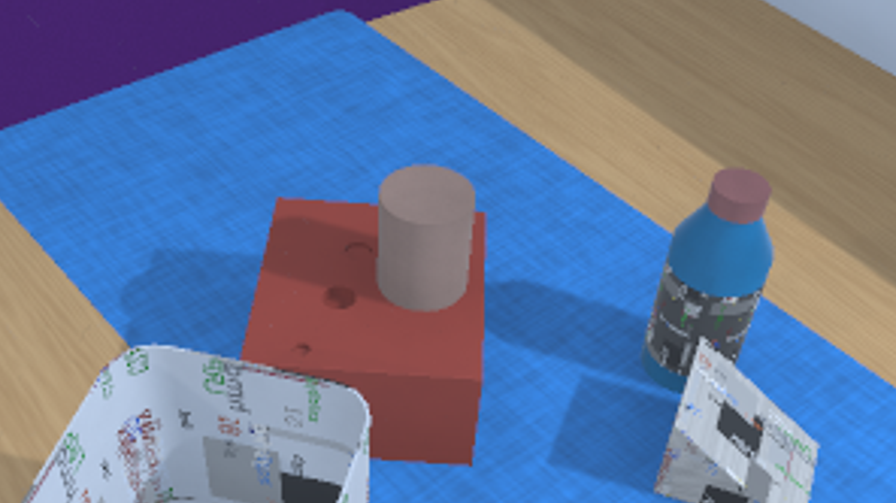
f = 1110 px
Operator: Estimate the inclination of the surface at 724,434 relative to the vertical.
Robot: Approximately 56°
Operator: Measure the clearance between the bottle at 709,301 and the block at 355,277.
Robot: Approximately 10.0 cm
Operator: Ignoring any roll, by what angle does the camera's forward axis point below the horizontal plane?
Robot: Approximately 40°
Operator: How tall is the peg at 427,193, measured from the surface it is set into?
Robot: Approximately 5.8 cm
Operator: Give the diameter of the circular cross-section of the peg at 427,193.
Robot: Approximately 4.9 cm
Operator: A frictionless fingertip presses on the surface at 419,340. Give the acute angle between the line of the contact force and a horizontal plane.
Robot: Approximately 90°
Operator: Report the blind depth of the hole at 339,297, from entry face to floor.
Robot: Approximately 0.8 cm
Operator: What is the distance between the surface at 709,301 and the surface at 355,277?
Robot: Approximately 19.0 cm
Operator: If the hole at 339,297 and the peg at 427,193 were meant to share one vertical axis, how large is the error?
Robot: Approximately 4.7 cm
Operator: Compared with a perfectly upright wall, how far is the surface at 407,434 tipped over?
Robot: Approximately 0°
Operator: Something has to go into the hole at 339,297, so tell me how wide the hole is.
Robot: Approximately 1.8 cm
